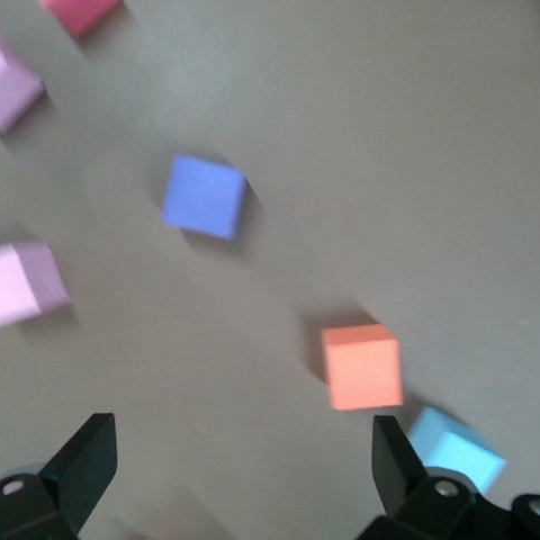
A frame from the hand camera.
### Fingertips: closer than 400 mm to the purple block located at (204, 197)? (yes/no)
yes

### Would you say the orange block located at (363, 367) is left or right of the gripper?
right

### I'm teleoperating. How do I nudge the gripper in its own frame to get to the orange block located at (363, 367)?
right: 94 mm, then down: 42 mm, then forward: 228 mm

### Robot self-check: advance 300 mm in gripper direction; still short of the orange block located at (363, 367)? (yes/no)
no

